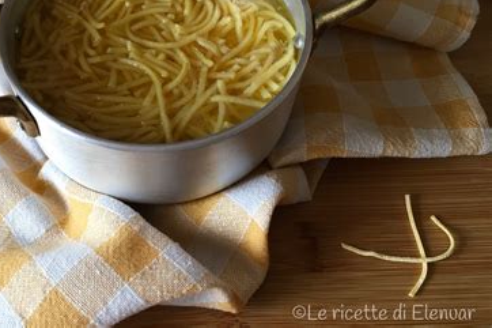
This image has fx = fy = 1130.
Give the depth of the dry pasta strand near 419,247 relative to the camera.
0.608 m
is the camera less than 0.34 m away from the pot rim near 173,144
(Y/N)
N
